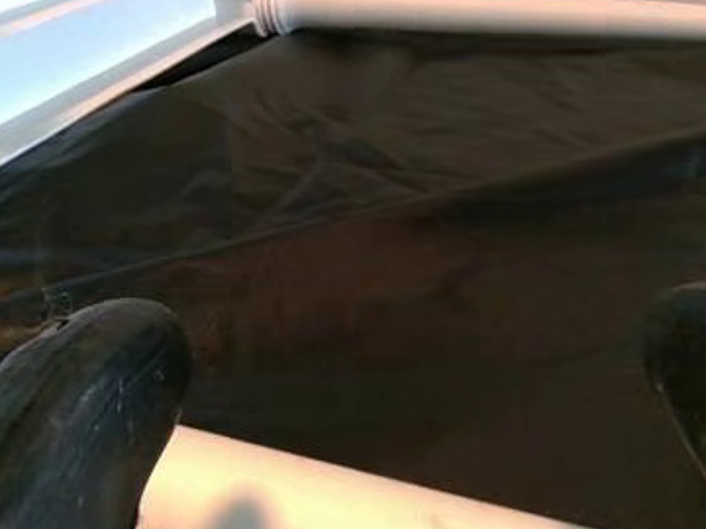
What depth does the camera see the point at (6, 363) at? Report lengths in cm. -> The point at (6, 363) is at a depth of 7.6 cm.
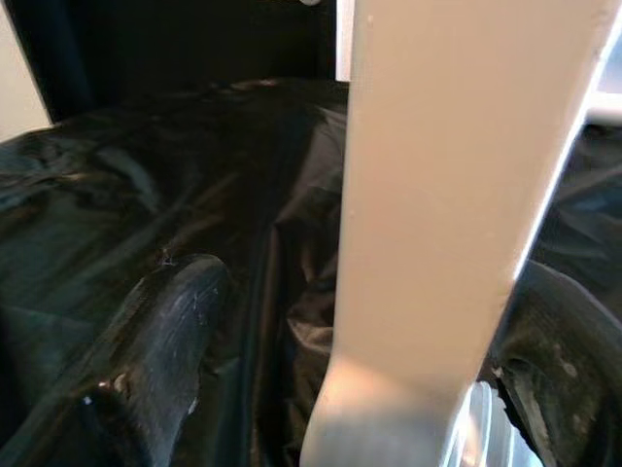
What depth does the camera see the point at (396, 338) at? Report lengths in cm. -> The point at (396, 338) is at a depth of 8.1 cm.
